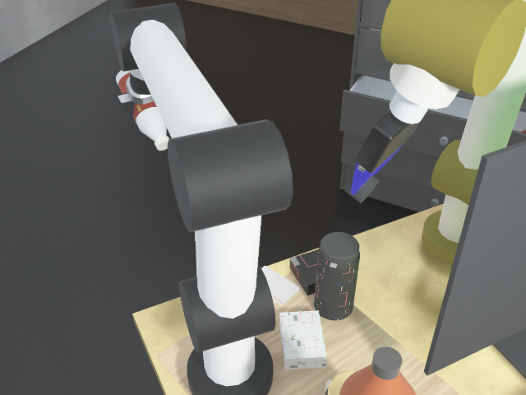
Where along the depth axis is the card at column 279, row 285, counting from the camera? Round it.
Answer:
About 114 cm.
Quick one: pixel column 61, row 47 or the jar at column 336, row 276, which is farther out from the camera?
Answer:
Pixel column 61, row 47.
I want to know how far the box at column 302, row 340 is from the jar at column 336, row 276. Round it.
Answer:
About 12 cm.
